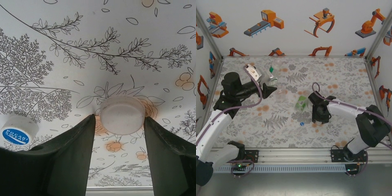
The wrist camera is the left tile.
Query: How much space is there between your fingertips and the blue-labelled cap at [19, 131]? Roughly is fine. Tell me briefly.
Result: roughly 0.09 m
Query: What's the camera's distance to the white cap at [122, 115]? Roughly is fine. Answer in a sentence.
Result: The depth is 0.14 m.
